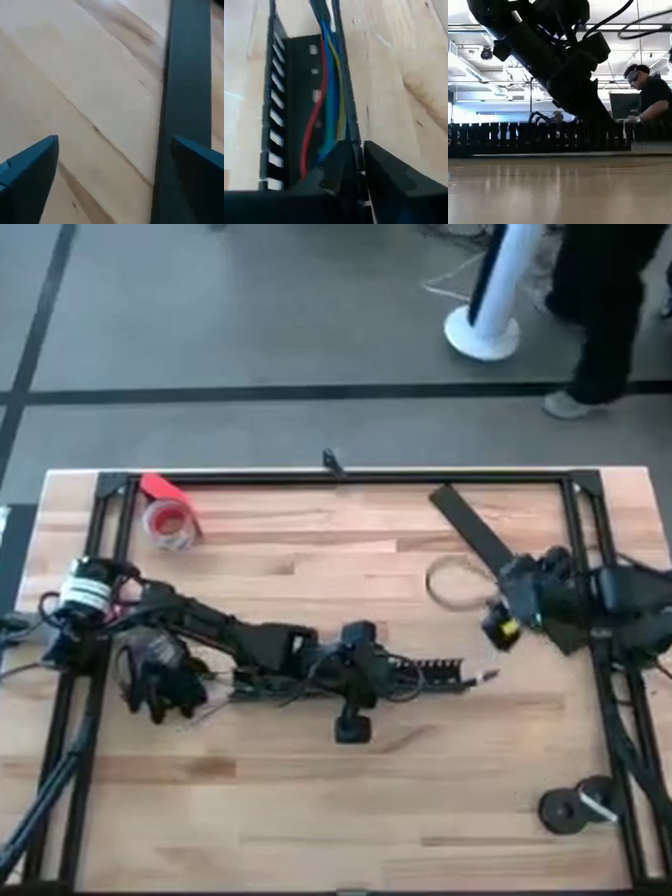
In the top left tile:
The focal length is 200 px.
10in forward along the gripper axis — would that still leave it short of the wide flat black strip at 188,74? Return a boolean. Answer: false
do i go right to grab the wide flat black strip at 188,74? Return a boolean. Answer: true
